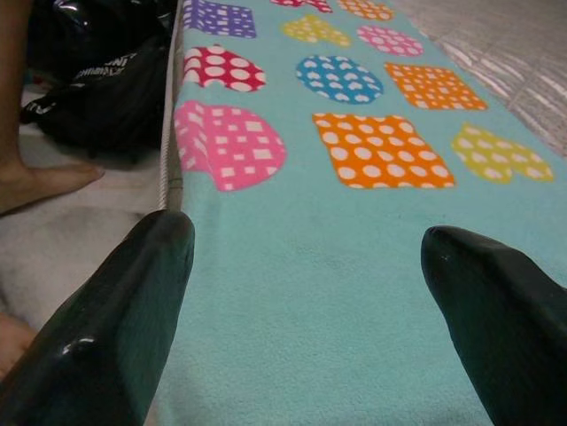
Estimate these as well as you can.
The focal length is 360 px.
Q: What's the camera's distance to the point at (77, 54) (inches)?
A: Around 38.6 in.
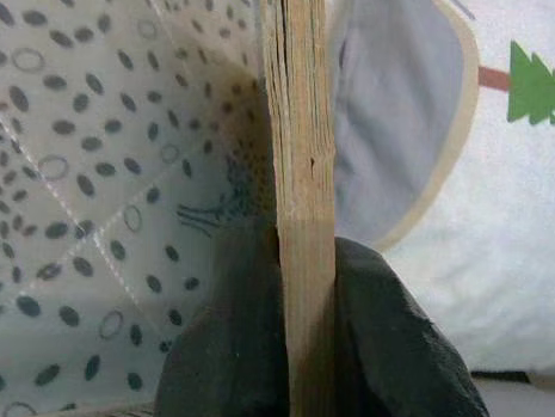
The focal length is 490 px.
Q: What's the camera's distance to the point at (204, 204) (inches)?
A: Around 9.0 in.
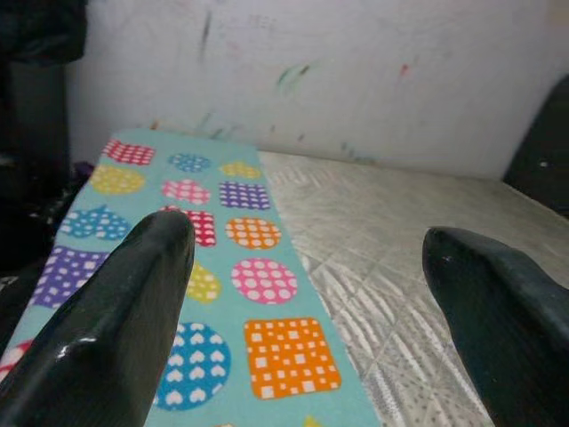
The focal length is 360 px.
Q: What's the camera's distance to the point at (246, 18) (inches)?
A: Around 46.4 in.
